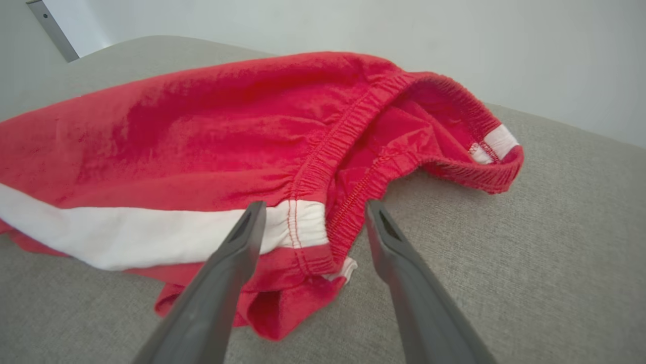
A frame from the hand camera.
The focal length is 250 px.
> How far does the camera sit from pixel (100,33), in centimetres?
86.1 cm
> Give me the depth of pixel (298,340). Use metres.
0.121 m
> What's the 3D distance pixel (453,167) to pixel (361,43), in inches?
16.2 in
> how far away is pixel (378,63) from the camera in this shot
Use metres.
0.163 m
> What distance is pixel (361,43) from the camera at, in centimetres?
45.7 cm
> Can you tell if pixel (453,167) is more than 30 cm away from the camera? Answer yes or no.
no
